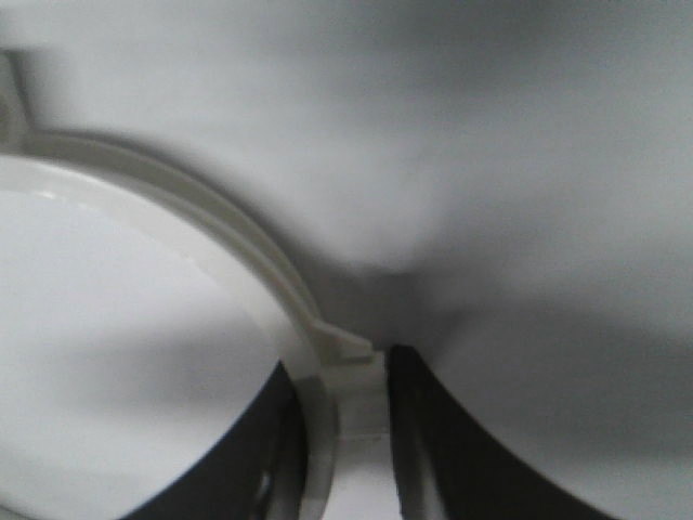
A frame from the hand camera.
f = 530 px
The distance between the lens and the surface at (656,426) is 12.5 centimetres.
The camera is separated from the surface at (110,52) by 9.9 centimetres.
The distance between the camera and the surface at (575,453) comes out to 12.8 centimetres.
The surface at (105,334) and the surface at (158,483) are 4.3 centimetres apart.
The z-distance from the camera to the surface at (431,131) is 10.5 centimetres.
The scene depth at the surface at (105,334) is 12.2 centimetres.
